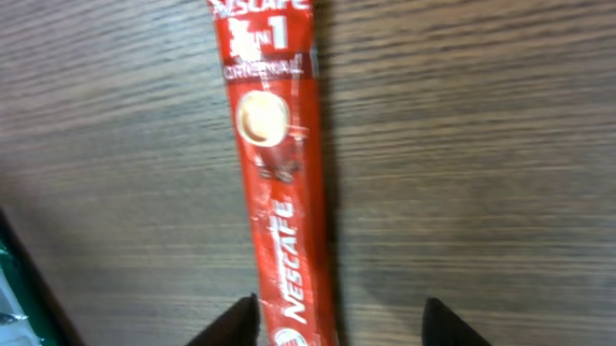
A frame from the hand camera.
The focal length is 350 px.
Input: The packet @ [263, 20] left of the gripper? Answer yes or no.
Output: Yes
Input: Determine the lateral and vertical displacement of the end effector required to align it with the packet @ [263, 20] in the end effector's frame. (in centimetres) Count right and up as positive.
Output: [-2.0, 7.3]
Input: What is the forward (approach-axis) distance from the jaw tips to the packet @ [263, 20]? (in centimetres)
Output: 3.0
